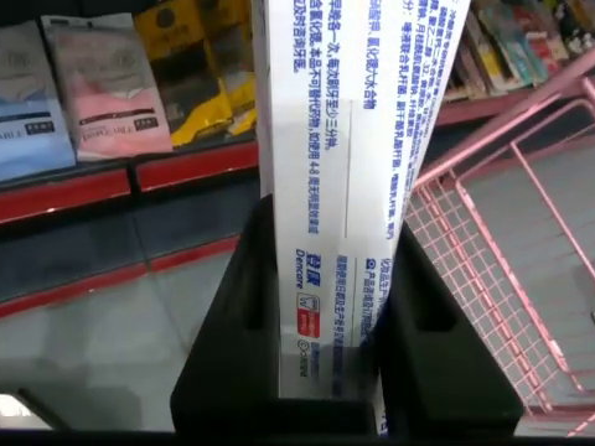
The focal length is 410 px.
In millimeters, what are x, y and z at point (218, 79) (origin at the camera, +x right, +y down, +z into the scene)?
(-113, -203, 576)

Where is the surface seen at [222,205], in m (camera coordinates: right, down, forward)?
(-0.182, -0.041, 0.973)

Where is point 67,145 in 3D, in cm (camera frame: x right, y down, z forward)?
(-28.3, -9.5, 49.2)

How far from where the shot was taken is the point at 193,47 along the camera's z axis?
1.930 ft

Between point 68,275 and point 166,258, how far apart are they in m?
0.200

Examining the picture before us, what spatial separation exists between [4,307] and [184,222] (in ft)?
1.277

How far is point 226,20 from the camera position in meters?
0.609

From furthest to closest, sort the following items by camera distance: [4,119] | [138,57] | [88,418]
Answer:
1. [88,418]
2. [138,57]
3. [4,119]

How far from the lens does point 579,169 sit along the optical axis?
1502mm

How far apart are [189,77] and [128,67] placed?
0.080 m

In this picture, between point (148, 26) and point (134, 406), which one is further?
point (134, 406)

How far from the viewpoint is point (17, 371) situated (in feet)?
2.631

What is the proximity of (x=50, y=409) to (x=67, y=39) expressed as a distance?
2.322ft

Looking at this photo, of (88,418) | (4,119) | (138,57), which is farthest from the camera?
(88,418)

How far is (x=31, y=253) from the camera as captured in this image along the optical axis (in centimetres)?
82.4

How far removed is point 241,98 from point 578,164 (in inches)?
56.84

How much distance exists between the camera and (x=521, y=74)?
2.722 ft

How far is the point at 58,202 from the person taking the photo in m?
0.527

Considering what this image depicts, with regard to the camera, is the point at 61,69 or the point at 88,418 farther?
the point at 88,418

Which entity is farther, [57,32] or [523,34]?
[523,34]

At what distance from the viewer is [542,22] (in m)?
0.953

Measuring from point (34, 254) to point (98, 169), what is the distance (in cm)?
43.5

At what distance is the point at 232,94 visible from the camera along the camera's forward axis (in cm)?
57.3
